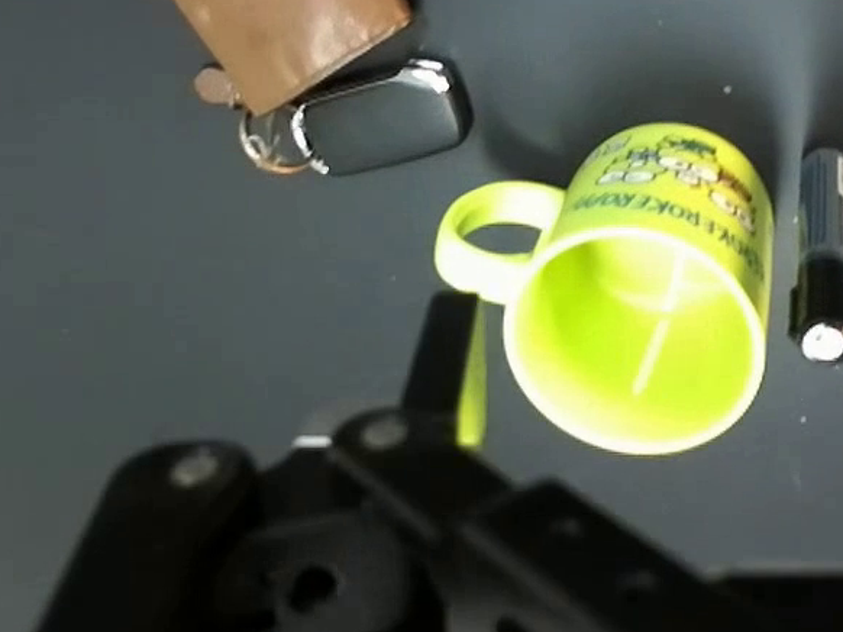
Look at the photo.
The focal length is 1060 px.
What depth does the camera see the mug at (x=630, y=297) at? Approximately 17.4 inches.
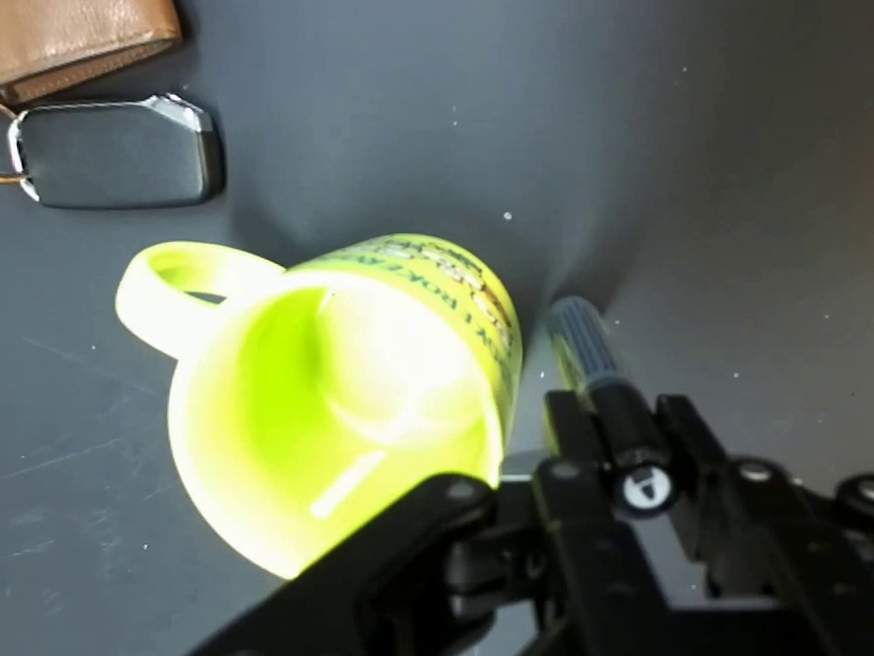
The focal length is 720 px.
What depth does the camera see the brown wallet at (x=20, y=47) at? Approximately 9.1 inches.
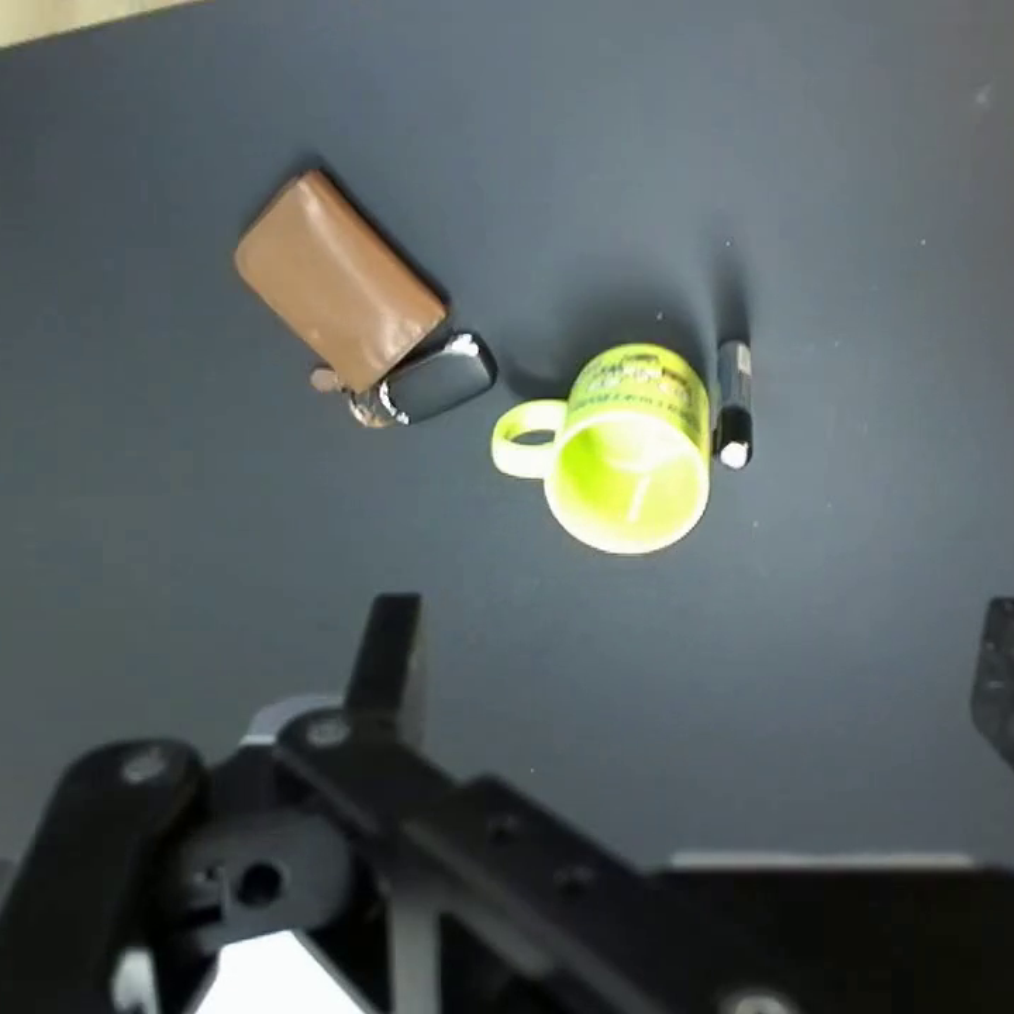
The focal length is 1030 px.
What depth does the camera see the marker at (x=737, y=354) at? Approximately 22.5 inches.
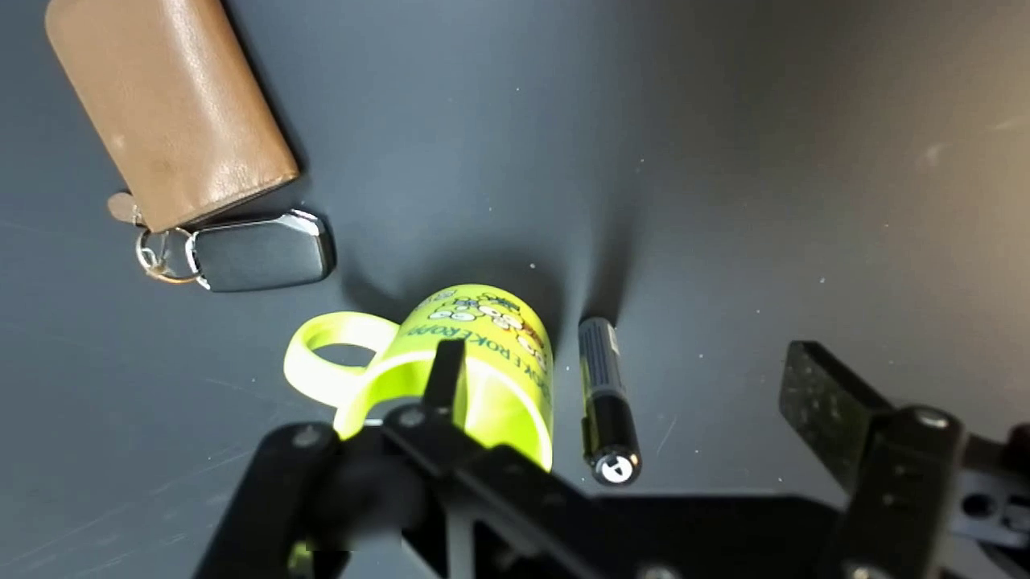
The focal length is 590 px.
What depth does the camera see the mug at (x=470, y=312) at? Approximately 10.3 inches.
